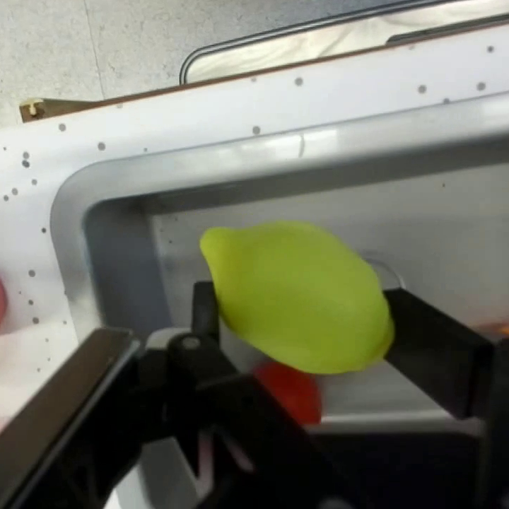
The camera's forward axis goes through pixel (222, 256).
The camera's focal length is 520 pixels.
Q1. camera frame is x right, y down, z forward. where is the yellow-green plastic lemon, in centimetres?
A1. (2.1, 1.0, 14.3)

